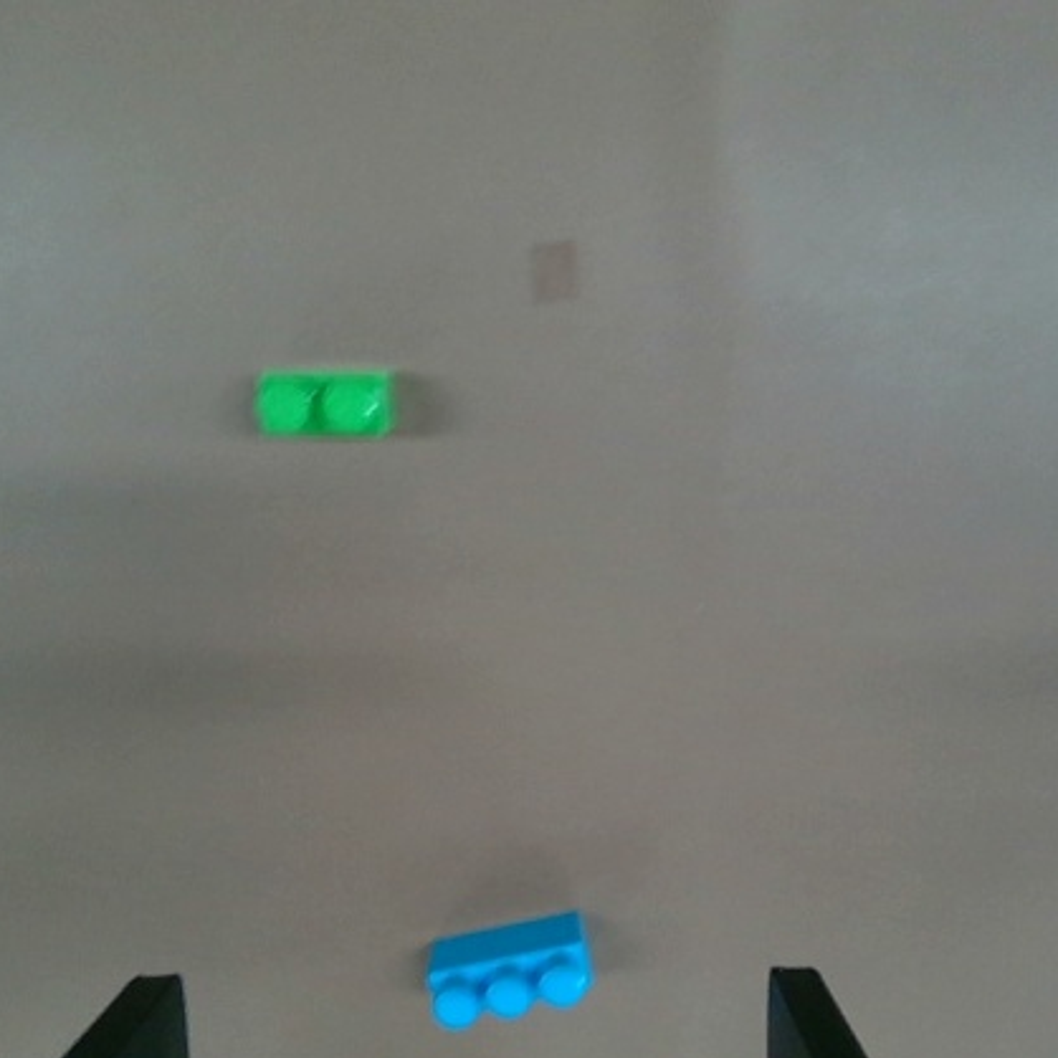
**To pan the camera from the green brick seen at (325, 401) toward the blue brick seen at (510, 968), which way should it not turn, left or right?
Options: right | left**
left

**With x increasing toward the image's left edge, which of the green brick seen at (325, 401) or the blue brick seen at (510, 968) has the smaller x?
Options: the green brick | the blue brick**
the blue brick

